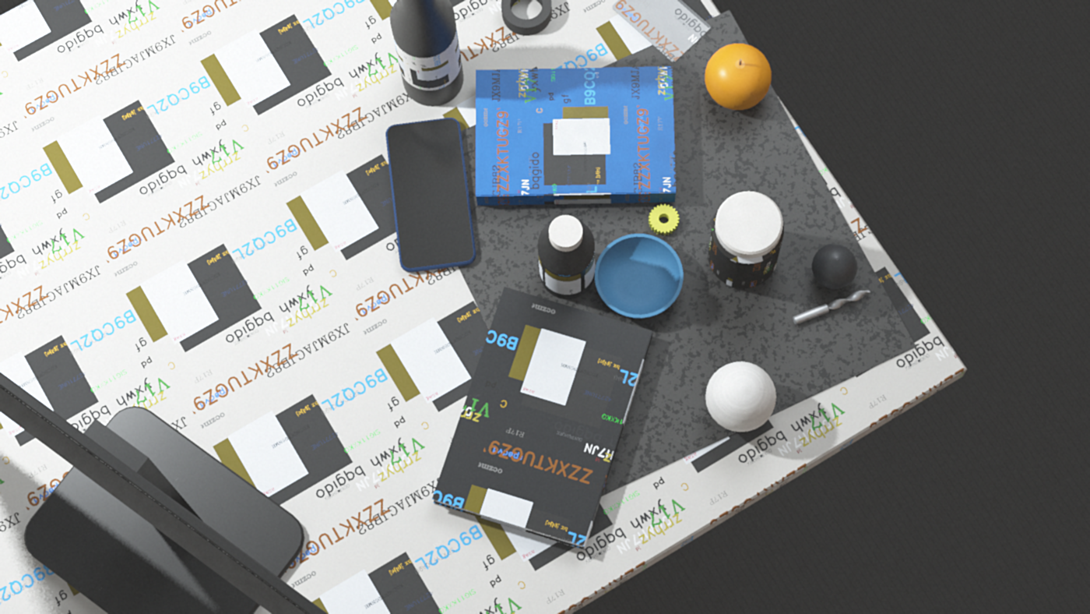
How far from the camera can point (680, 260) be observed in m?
2.009

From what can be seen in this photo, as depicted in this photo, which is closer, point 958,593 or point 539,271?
point 539,271

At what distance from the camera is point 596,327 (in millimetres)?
1997

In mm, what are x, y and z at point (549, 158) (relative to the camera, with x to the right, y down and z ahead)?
(4, -141, 2040)

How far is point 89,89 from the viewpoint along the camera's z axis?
2.103 meters

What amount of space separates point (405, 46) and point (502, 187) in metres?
0.168

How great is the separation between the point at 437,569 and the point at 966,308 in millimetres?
1164

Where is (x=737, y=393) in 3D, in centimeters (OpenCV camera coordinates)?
(17.4, 7.8, 192.8)

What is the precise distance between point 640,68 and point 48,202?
0.586m

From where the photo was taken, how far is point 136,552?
6.406 feet

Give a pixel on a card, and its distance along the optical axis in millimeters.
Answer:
(664,24), 2107 millimeters

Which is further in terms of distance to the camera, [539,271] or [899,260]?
[899,260]

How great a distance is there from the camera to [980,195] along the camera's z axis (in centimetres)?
292.4

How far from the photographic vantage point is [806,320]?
2.008m

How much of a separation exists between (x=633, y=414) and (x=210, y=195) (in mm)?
462

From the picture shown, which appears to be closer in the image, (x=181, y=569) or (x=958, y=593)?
(x=181, y=569)

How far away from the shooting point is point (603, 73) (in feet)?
6.777

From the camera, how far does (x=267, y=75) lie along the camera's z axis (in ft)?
6.898
